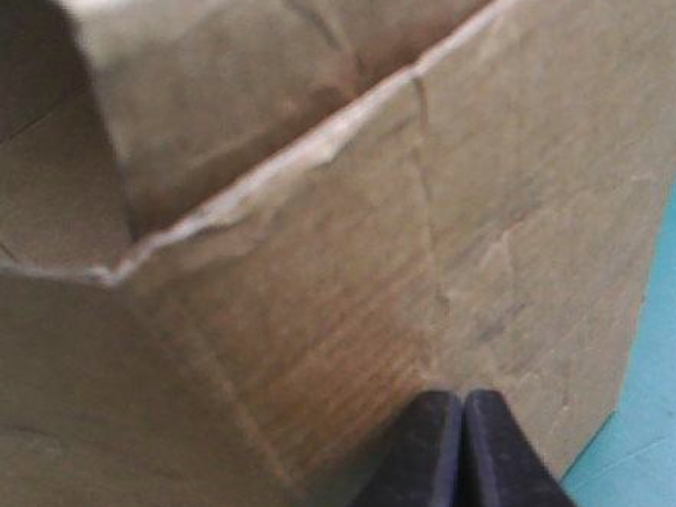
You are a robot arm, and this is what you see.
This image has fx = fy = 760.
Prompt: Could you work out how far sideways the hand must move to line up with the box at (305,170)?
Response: 1.6 centimetres left

